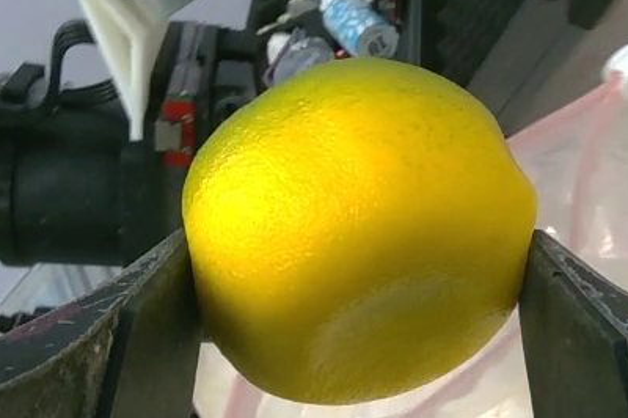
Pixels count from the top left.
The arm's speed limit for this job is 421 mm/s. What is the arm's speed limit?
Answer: The arm's speed limit is 421 mm/s.
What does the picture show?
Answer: A close-up of a yellow citrus-like fruit held between two dark gripper jaws, with cluttered equipment behind it.
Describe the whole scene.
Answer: A shiny yellow fruit with a greenish tinge along its top is held between two dark, worn gripper fingers. Behind it are black equipment with a cable, a pale pointed part and some small mixed items, including a blue and white one. Pale translucent plastic with pinkish edges is at the lower right.
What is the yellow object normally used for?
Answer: Eating or juicing
Does the yellow fruit at column 355, row 225 measure wider than 39 mm across? (Y/N)
Answer: Y
